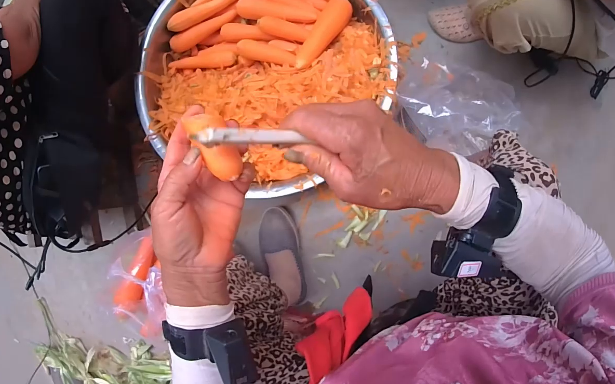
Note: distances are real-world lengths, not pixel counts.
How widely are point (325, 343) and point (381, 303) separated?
35.4 cm

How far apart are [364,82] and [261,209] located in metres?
0.36

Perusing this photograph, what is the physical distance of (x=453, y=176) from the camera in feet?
0.74

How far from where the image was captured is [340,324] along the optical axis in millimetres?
479

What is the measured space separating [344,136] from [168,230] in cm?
14.8

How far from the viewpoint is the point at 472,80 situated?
592mm

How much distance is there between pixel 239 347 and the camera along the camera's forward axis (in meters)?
0.23

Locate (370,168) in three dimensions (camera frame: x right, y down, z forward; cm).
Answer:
(4.3, -1.6, 21.3)

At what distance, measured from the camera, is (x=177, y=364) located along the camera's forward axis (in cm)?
25.9

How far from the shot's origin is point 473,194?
0.22 meters

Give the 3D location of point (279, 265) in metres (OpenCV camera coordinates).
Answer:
(-0.058, 0.160, 0.677)

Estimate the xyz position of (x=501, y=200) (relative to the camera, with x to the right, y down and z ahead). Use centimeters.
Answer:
(15.7, 1.0, 22.3)

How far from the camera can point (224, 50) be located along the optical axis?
66.1 centimetres

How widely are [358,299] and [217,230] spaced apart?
0.32m

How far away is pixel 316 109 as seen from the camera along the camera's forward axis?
8.63 inches

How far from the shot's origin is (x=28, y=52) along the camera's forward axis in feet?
0.99
